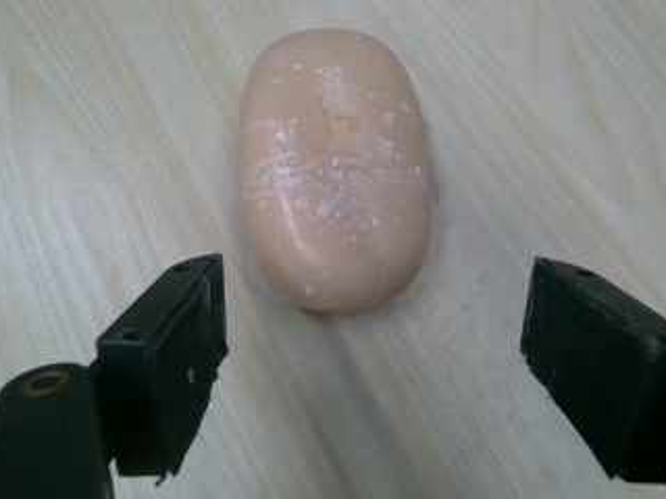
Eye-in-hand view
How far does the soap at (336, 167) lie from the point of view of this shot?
5.1 inches

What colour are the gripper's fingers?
Black

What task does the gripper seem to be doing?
It seems to be approaching a rounded bar on a wooden surface to pick it up.

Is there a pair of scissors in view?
No

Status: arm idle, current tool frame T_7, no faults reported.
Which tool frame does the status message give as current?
The current tool frame is T_7.

